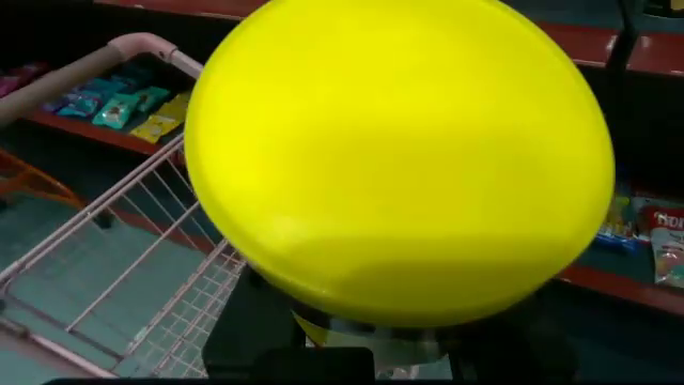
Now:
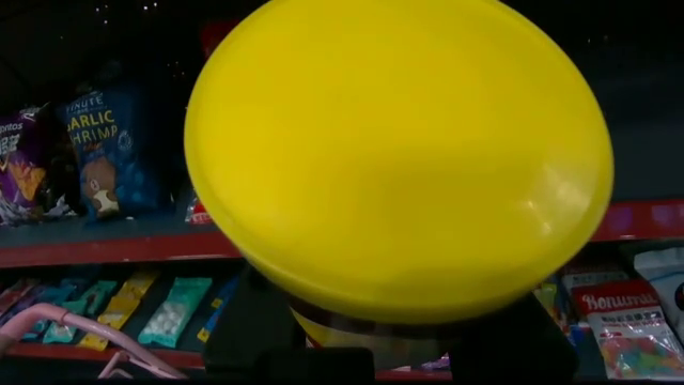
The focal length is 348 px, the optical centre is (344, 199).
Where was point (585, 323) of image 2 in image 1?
[646, 237]
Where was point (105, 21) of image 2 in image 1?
out of view
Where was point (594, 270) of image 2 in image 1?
[667, 199]
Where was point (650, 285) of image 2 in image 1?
out of view
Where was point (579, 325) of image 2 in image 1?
[640, 238]
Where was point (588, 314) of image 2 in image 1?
[654, 229]
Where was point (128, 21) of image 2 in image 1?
out of view
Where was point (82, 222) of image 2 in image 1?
out of view
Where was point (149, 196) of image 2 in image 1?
out of view
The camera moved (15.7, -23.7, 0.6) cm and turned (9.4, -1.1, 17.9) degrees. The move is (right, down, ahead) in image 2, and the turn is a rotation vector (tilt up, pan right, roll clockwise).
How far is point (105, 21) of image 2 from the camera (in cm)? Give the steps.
Same point in image 1: out of view, so can't triangulate
Depth ≈ 65.1 cm
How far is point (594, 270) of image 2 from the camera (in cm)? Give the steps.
Same point in image 1: (667, 199)
Lens distortion: small
With the camera's turn undone = (667, 199) rotated by (-9.4, 1.1, -17.9) degrees = (669, 154)
Parallax in y = 154 - 270 = -116 px
Pixels from centre = 154 - 199 = -45 px
Depth = (focal length × move down - pixels from centre × move ahead) / parallax = (348 × (-23.7) - (-45) × 0.6) / (-116) = (-8247.6 - (-27)) / (-116) = -8220.6 / (-116) = 70.9 cm
